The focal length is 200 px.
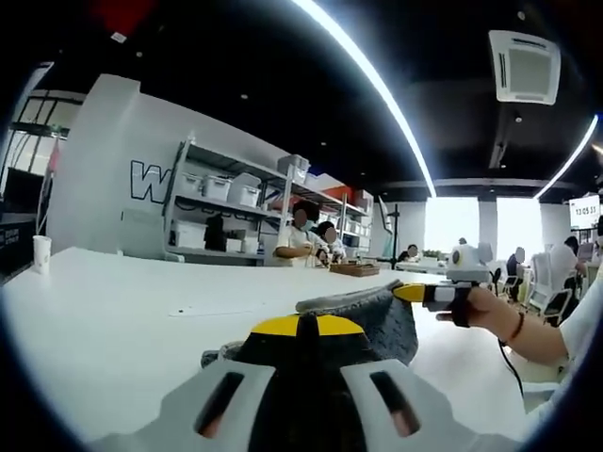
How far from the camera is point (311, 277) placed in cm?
105.7

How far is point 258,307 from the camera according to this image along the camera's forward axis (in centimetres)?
47.2

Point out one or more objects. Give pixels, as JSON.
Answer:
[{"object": "white table", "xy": [113, 301]}]

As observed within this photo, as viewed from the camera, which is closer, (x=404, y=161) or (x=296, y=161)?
(x=296, y=161)

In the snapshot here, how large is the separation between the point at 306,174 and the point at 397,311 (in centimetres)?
309.2

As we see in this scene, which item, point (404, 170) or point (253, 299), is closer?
point (253, 299)

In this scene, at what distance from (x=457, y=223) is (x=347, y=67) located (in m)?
5.00

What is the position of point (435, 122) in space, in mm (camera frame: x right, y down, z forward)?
(2096, -1650, 2366)

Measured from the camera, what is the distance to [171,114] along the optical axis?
1.95 m

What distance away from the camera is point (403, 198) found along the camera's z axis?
5351 mm

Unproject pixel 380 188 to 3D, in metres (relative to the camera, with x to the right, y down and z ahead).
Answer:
(2.224, -1.094, 5.539)

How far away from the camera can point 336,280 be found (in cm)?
104.4

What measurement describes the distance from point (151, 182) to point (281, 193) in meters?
2.12

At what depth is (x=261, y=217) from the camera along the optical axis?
3.03 meters

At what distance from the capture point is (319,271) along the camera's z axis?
131.6 centimetres

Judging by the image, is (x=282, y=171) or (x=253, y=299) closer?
(x=253, y=299)

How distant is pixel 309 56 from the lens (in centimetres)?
156.8

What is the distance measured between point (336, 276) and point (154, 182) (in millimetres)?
2370
